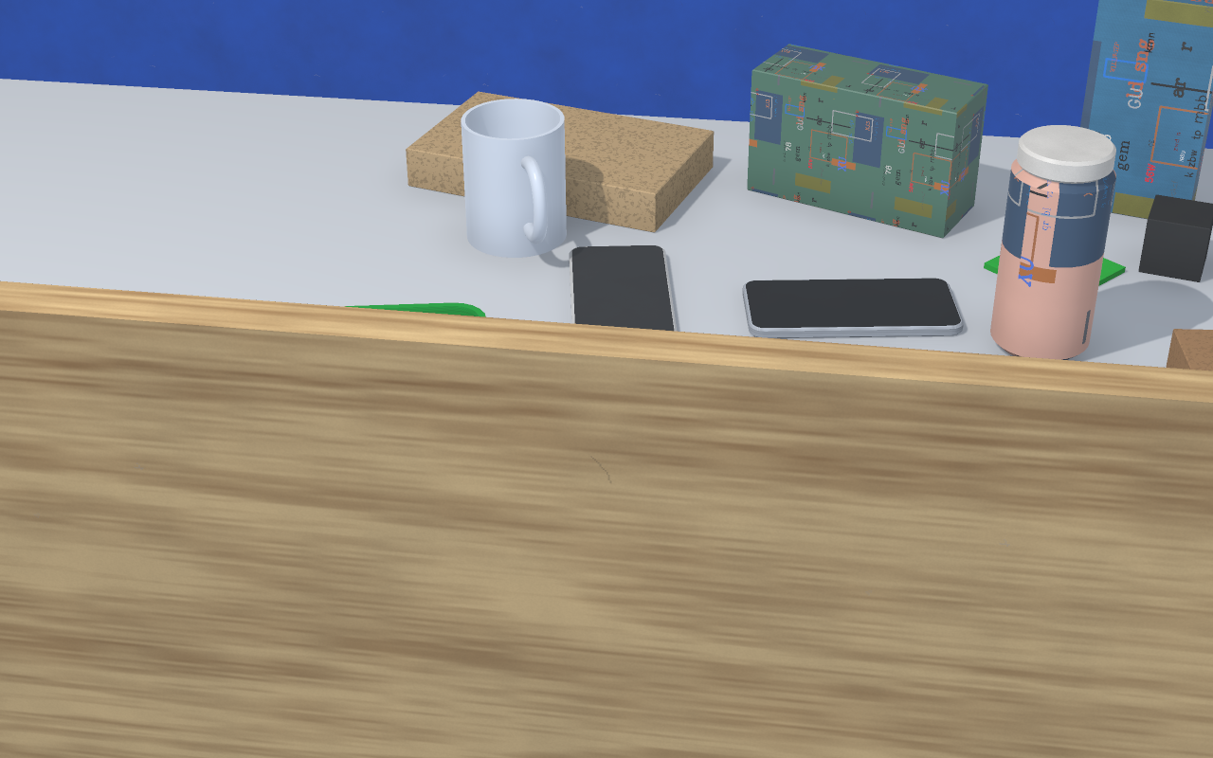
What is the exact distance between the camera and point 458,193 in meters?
1.402

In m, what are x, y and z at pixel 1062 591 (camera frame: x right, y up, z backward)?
(0.159, -0.074, -0.611)

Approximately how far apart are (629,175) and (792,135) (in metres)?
0.131

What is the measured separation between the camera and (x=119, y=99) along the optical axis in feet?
5.164

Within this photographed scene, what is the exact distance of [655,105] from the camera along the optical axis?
5.562ft

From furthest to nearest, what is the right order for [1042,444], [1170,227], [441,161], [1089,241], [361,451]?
[441,161], [1170,227], [1089,241], [361,451], [1042,444]

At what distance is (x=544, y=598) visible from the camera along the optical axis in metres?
0.649

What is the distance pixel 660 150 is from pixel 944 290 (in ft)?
0.893

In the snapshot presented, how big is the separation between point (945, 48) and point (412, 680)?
3.612ft

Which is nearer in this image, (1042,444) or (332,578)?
(1042,444)

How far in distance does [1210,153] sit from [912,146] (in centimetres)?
31.5

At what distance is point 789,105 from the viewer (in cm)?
135.2

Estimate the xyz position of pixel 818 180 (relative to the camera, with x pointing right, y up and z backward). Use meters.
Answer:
(0.165, 0.155, -1.369)

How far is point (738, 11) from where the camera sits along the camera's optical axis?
5.358 feet

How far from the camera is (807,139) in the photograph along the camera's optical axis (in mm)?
1357

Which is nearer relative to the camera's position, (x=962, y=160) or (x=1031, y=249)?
(x=1031, y=249)

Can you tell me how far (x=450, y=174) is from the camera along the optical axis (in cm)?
139.5
